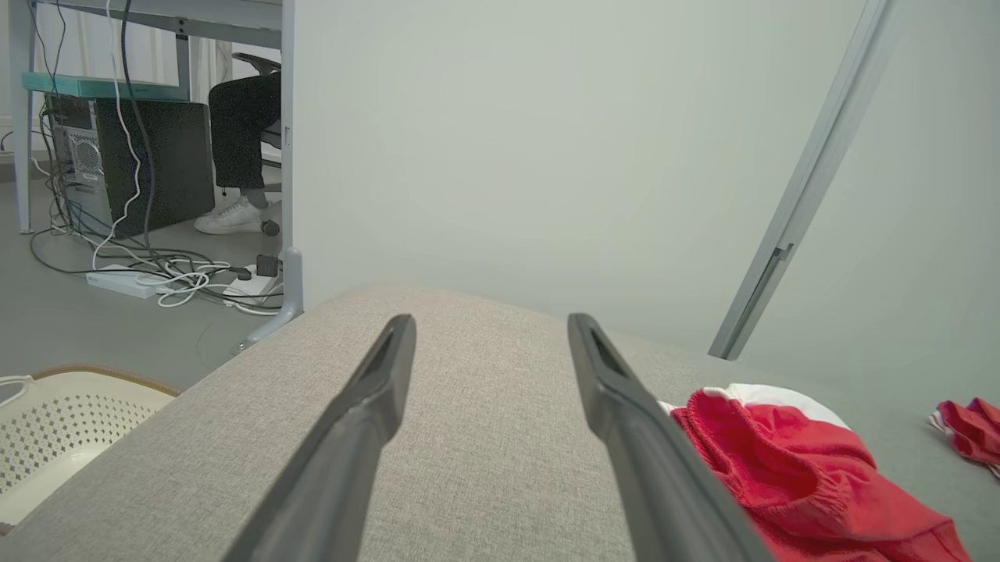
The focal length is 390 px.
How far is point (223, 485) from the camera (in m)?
0.219
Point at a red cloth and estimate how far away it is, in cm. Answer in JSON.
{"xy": [793, 463], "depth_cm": 22.1}
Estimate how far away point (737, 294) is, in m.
0.717
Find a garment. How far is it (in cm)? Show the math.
Pixel: (244, 100)
Edge pixels: (244, 78), (244, 194)
Apparent span = 194 - 78 = 116 px
Actual span: about 46.0 cm
Distance = focal length * actual span / apparent span = 390 * 46.0 / 116 = 154.7 cm
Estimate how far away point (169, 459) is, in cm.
23.3
